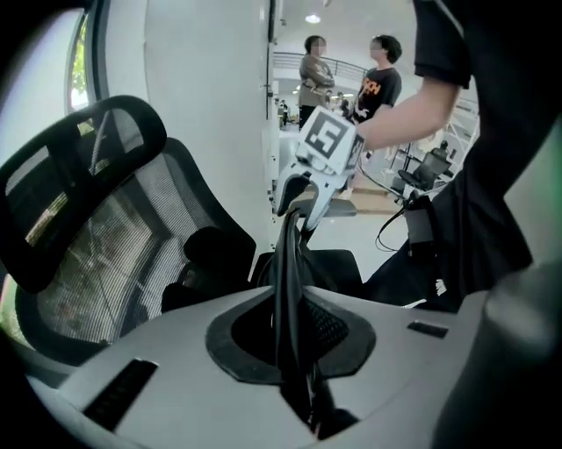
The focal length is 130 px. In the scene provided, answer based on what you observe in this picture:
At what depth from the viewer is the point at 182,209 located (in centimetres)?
28.5

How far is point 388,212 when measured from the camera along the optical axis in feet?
5.533

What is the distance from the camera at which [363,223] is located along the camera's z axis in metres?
1.548

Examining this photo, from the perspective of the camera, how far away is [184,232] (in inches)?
11.04

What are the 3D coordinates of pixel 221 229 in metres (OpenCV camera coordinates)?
(-0.196, 0.018, 0.400)

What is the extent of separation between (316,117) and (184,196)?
343 mm

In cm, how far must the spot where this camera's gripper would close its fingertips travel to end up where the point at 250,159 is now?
47.8

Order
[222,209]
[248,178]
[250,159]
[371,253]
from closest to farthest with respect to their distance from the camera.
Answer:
1. [222,209]
2. [250,159]
3. [248,178]
4. [371,253]

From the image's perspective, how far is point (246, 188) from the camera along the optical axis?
551 millimetres

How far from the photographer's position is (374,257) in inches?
50.79

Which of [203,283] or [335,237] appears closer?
[203,283]

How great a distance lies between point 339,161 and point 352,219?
64.01 inches

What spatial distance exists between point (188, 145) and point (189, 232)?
1.177 feet

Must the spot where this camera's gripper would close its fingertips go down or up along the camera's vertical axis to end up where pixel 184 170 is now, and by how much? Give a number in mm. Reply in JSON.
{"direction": "up", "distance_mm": 198}

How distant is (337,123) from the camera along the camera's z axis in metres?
0.140

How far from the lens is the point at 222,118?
34.9 centimetres

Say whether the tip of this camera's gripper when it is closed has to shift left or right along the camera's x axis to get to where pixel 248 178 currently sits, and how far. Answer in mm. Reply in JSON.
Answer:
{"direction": "left", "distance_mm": 152}

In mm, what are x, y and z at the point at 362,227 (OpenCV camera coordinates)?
(986, 50, 1511)

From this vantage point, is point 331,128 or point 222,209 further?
point 222,209

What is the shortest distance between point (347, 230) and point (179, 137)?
1646mm

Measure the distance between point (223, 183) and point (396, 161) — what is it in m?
3.391

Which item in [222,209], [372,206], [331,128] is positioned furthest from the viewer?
[372,206]

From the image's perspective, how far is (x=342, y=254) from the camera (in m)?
0.592

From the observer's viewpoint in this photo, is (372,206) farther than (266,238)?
Yes

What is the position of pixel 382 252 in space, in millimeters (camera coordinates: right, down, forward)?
(1171, 338, 1334)

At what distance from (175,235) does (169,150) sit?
0.219 metres

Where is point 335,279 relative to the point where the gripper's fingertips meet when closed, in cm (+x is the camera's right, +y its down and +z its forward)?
(21.6, 18.4, 40.8)
